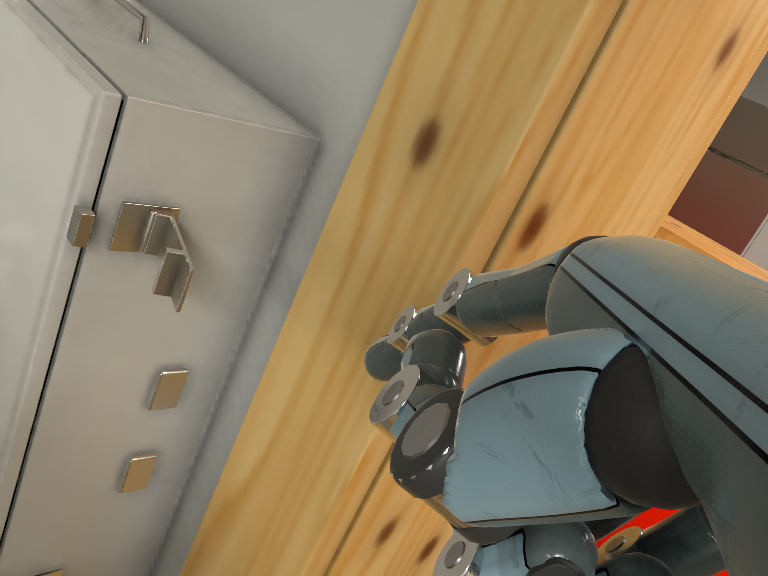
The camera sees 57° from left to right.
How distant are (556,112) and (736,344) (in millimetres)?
225

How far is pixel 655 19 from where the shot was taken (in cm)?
29.6

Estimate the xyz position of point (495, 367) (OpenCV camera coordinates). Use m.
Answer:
(0.020, 0.014, 0.124)

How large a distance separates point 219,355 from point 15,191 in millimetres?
153

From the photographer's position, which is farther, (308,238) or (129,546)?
(129,546)

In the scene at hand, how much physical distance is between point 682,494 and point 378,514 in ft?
1.03

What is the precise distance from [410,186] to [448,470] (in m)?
0.22

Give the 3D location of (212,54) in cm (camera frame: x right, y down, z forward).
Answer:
(-12.0, -16.4, 49.5)

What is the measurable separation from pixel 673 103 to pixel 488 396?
0.911 ft

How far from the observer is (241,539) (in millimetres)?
425

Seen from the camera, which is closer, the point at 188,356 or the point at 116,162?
the point at 116,162

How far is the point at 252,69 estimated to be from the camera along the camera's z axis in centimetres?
46.1

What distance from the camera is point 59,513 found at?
0.45m

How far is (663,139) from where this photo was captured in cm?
35.8

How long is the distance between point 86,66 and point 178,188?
0.07m

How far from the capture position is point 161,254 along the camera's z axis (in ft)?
1.21

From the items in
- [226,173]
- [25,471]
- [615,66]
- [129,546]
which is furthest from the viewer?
[129,546]

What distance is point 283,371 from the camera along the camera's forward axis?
1.310ft

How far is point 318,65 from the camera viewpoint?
16.29 inches

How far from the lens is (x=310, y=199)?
417 mm

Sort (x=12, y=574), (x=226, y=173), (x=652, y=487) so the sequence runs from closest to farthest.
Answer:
(x=652, y=487) → (x=226, y=173) → (x=12, y=574)

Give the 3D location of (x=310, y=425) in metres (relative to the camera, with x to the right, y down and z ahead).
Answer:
(-0.040, 0.075, 0.382)
